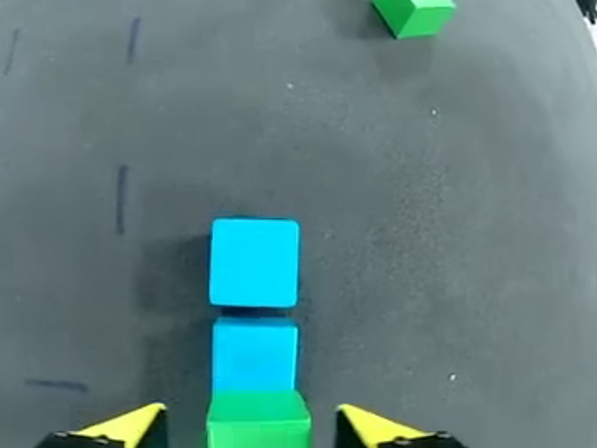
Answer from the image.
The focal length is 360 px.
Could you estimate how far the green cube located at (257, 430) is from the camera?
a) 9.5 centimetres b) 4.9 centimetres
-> a) 9.5 centimetres
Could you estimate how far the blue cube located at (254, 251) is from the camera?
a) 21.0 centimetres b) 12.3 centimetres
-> b) 12.3 centimetres
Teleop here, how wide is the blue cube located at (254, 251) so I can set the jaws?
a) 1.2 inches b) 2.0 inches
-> a) 1.2 inches
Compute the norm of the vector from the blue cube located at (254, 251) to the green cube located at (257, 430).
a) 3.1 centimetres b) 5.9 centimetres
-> b) 5.9 centimetres
